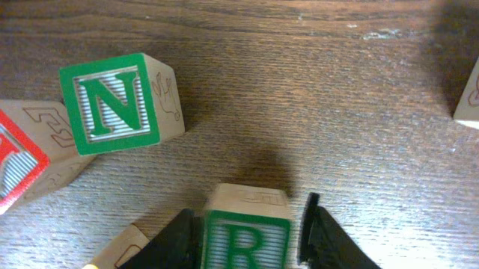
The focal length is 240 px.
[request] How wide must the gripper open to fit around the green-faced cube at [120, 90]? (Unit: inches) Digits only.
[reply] 1.6
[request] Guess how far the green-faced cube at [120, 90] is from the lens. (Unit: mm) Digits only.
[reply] 79
